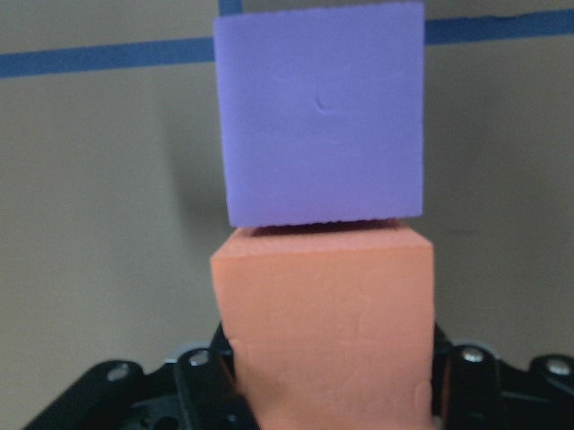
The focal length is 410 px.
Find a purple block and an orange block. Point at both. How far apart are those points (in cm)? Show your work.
Purple block: pixel (323, 117), depth ≈ 10.6 cm
Orange block: pixel (327, 327), depth ≈ 11.2 cm
Offset in the image plane ≈ 5.5 cm
Depth offset = 11.2 - 10.6 = 0.6 cm
Total distance = √(offset in the image plane² + depth offset²) = √(5.5² + 0.6²) = 5.5 cm
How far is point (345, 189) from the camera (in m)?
0.109
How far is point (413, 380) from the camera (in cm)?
11.4
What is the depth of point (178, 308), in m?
0.192
